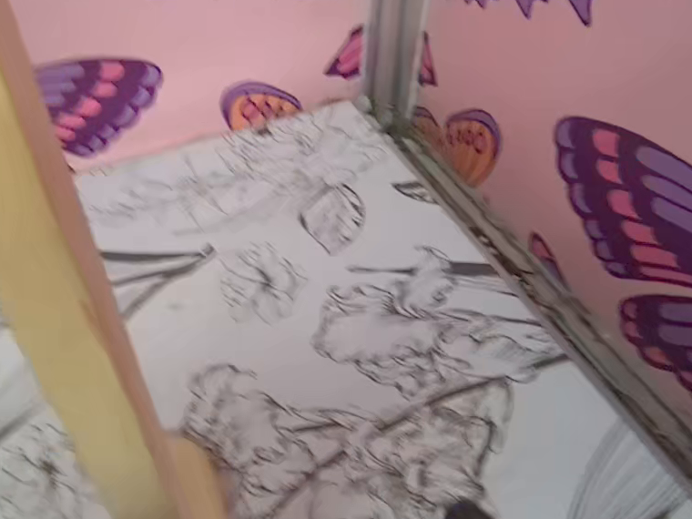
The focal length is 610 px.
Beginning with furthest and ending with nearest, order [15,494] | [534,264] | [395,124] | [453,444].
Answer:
[395,124]
[534,264]
[453,444]
[15,494]

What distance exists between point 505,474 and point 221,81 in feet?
1.13

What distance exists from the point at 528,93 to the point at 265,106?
0.21 metres

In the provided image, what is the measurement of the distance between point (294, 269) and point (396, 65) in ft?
0.74

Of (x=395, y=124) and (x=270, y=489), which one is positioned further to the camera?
(x=395, y=124)

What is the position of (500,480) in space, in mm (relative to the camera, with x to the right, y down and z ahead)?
(67, 98, 352)

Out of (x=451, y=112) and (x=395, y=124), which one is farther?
(x=395, y=124)

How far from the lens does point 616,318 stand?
17.93 inches

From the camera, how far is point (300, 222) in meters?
0.47

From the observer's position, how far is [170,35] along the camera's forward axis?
0.48 metres

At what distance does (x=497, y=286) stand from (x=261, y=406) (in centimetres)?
16.7

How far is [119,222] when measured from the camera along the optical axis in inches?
17.81

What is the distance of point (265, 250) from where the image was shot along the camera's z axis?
442 millimetres

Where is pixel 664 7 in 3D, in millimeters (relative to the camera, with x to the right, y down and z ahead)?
(144, -116, 356)

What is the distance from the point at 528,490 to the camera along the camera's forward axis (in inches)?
13.85

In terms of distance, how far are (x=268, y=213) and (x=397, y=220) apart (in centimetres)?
9.0

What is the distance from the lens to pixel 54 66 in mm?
444

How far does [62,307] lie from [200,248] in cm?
36.6

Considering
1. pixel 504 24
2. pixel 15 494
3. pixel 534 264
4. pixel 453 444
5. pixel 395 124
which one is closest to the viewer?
pixel 15 494

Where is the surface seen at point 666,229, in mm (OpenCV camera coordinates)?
(157, -18, 401)

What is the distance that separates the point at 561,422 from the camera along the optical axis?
378 millimetres

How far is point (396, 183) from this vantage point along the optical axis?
496 millimetres
